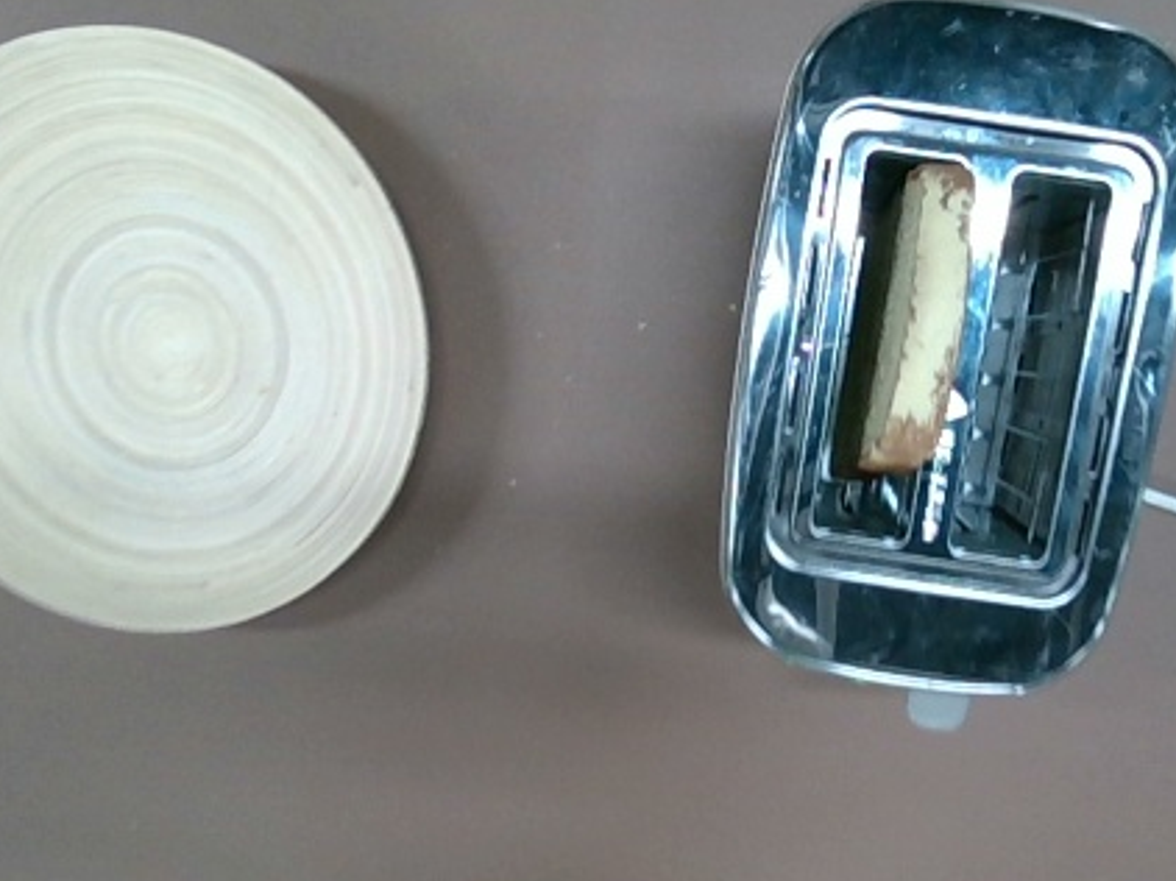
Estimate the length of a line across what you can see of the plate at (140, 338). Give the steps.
Physical size ≈ 30.0 cm
Edges: (137, 29), (137, 628)
Apparent size = 628 - 29 = 599 px
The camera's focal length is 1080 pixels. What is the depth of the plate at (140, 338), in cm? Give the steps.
Distance = focal length * physical size / apparent size = 1080 * 30.0 / 599 = 54.1 cm
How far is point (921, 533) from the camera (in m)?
0.399
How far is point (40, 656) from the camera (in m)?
0.614
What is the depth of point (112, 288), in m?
0.564
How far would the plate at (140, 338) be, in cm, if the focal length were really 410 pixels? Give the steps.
Distance = focal length * physical size / apparent size = 410 * 30.0 / 599 = 20.5 cm
